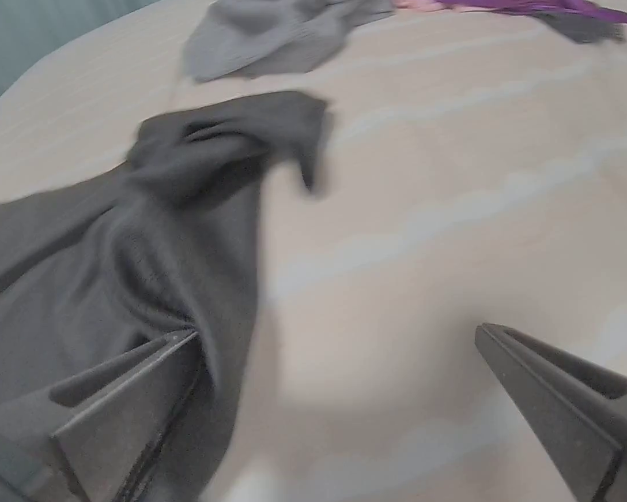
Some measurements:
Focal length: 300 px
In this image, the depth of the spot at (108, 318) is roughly 4.9 in.
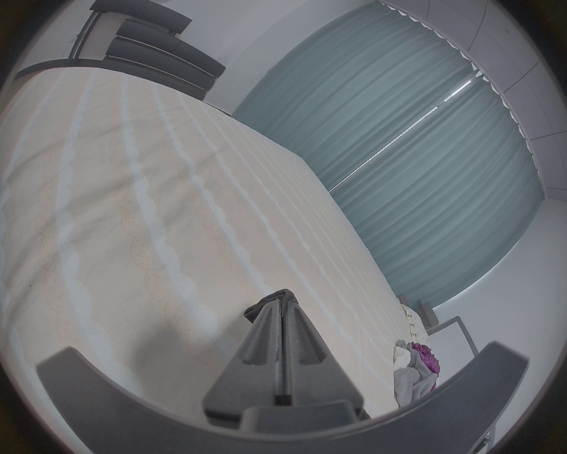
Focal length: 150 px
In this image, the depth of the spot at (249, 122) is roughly 63.8 in.
